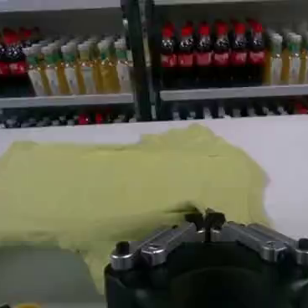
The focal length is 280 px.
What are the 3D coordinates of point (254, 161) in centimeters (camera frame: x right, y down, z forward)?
(18.5, 1.5, 48.7)

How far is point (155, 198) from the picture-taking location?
0.424 m

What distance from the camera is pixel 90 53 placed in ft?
3.891

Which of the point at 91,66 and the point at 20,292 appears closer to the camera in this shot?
the point at 20,292

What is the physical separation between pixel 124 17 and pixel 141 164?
26.66 inches

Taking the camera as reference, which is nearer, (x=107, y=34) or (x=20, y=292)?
(x=20, y=292)

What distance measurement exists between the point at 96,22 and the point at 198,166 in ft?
3.741

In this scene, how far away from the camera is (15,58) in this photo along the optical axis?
1.214 meters

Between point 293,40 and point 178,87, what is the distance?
491 millimetres

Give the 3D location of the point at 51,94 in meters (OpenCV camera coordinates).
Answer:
(-0.426, -0.252, 1.256)

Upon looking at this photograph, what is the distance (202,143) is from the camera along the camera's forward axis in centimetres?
57.3

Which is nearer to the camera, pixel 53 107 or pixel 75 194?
pixel 75 194

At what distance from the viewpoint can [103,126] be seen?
702 mm

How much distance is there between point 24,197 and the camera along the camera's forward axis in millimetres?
468

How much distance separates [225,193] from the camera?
1.367 feet

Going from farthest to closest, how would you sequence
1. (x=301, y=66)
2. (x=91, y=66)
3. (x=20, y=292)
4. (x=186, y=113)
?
(x=186, y=113) → (x=91, y=66) → (x=301, y=66) → (x=20, y=292)

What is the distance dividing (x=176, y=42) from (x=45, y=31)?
68.6cm

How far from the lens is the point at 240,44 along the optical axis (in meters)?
1.060

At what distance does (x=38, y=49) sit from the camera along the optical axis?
3.998ft

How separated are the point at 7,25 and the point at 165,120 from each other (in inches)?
35.22

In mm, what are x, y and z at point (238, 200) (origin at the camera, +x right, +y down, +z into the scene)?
(126, 69, 398)

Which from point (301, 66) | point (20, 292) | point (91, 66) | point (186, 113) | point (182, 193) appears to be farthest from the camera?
point (186, 113)

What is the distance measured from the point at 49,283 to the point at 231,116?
108.7 centimetres
